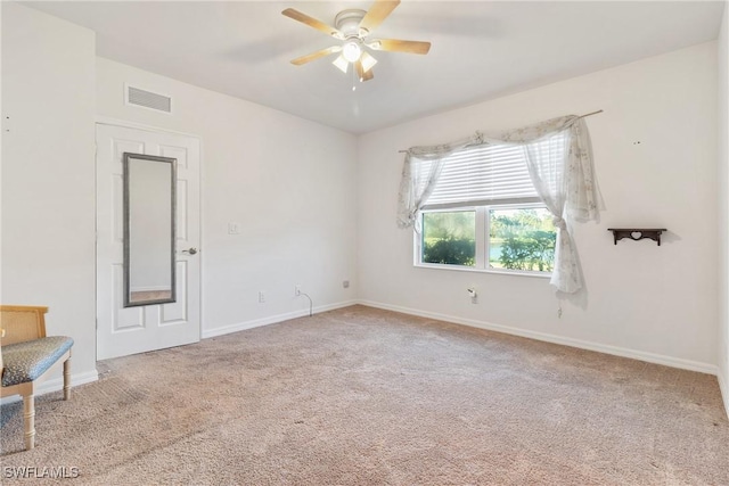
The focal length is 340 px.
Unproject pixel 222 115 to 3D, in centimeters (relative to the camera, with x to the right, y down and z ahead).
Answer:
(-157, -141, 378)

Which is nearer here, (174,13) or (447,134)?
(174,13)

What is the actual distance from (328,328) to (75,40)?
338cm

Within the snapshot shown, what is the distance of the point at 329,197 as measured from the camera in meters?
4.98

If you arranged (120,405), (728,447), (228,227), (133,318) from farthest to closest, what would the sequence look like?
(228,227)
(133,318)
(120,405)
(728,447)

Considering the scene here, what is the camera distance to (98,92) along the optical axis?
9.75 feet

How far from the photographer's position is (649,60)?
2963mm

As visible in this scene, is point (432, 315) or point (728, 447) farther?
point (432, 315)

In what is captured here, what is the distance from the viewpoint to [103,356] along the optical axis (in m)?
2.99

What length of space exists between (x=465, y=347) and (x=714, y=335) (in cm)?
193

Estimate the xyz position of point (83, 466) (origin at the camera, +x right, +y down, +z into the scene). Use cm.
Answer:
(-133, 106, 162)

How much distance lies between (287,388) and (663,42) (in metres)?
3.97

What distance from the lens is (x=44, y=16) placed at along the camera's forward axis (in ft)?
7.87

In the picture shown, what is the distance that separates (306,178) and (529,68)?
2.85 metres

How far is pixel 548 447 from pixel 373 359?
1.55 meters

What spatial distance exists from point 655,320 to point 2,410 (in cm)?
484

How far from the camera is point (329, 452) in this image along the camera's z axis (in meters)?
1.73

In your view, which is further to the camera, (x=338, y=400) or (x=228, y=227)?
(x=228, y=227)

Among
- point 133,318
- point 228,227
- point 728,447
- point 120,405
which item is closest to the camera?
point 728,447

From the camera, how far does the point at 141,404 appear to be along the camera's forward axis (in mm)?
2211

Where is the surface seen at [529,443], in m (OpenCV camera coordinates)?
(0.87, 1.06, 1.81)

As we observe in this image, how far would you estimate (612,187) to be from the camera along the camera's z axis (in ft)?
10.4

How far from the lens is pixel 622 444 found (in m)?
1.80
